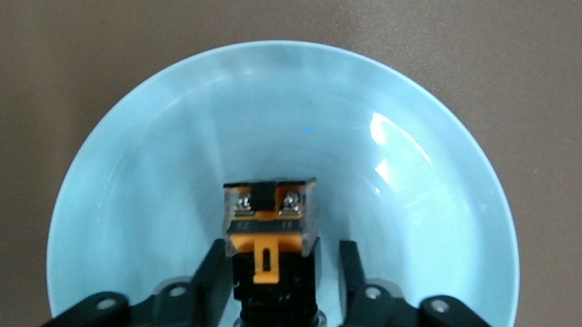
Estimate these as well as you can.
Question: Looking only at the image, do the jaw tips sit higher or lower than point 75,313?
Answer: higher

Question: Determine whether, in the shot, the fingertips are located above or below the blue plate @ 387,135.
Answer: below

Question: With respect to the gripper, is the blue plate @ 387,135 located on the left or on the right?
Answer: right

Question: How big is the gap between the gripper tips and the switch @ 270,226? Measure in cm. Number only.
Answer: 4.8

